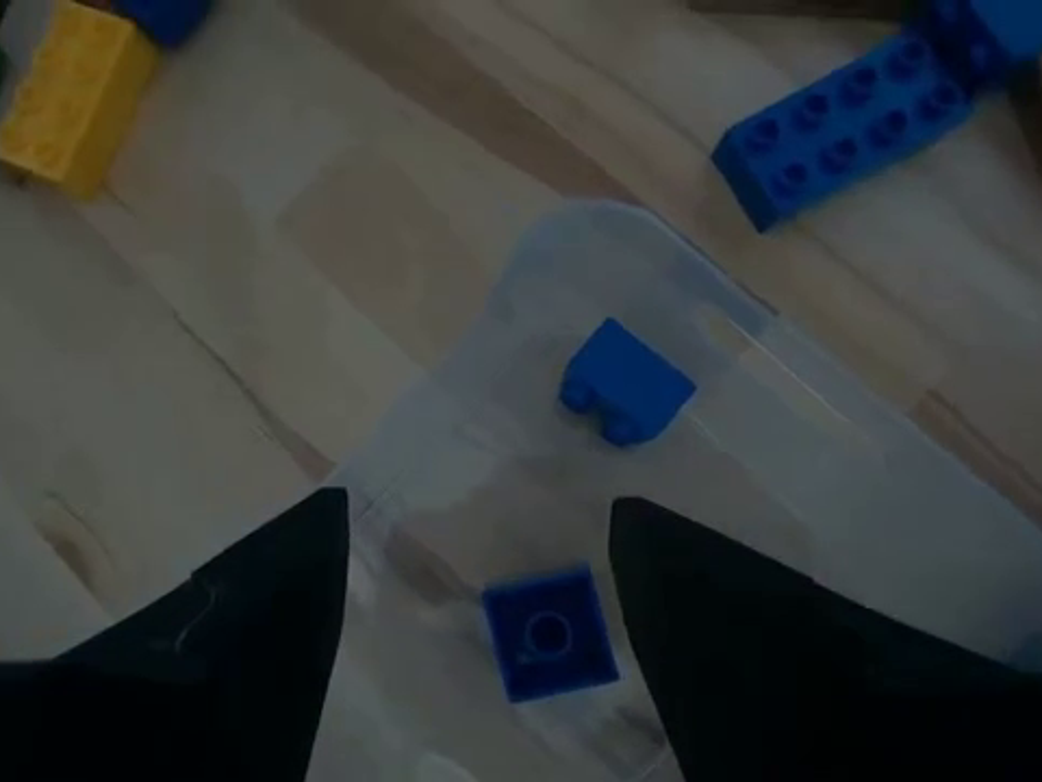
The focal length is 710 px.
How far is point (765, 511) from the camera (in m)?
0.222
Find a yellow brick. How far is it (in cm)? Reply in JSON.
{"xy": [59, 133], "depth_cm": 25.1}
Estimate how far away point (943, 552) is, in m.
0.214
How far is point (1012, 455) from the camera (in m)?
0.214
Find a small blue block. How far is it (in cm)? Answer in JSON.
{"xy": [552, 648], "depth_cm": 20.2}
